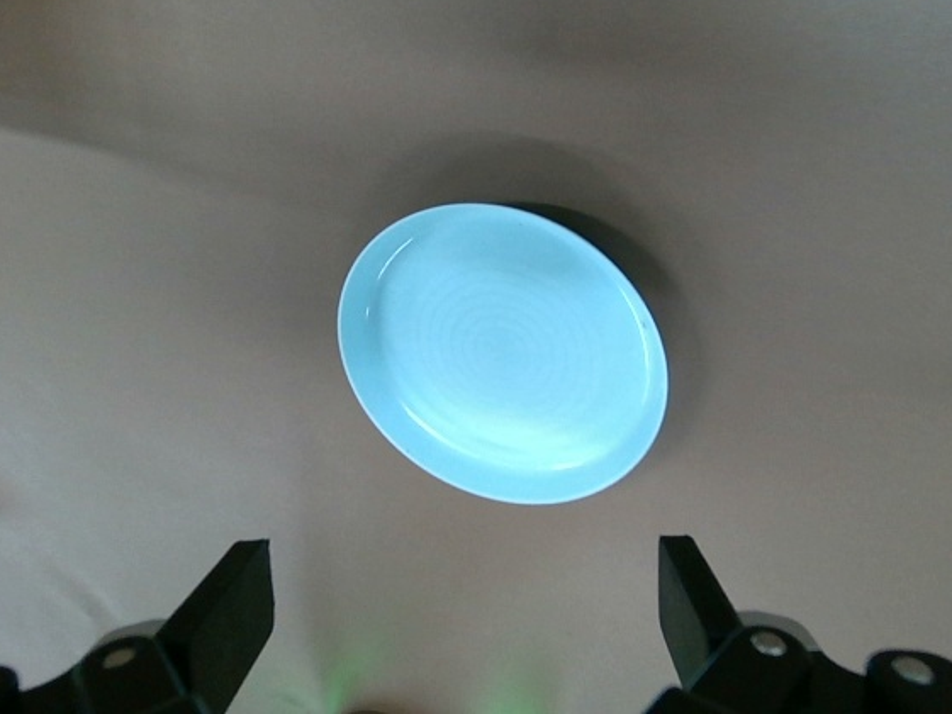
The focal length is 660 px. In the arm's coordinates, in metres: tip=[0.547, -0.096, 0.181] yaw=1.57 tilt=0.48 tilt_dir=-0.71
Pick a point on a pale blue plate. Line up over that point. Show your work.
Pale blue plate: at (506, 358)
Where the gripper would land: (603, 269)
Offset right in the image ≈ -0.051 m
Offset up in the image ≈ -0.063 m
Image right, in the arm's axes = (cos(yaw), sin(yaw)) = (cos(1.57), sin(1.57)) = (0.001, 1.000)
Image up, in the arm's axes = (-sin(yaw), cos(yaw)) = (-1.000, 0.001)
Move = offset right * image right + offset up * image up = -0.051 * (0.001, 1.000) + (-0.063) * (-1.000, 0.001) = (0.063, -0.051) m
New position = tip + move = (0.547, -0.096) + (0.063, -0.051) = (0.610, -0.147) m
Distance to move = sqrt(0.063^2 + (-0.051)^2) = 0.081 m
Lined up before the move (within 0.02 m)? 0.081 >= 0.02, so no
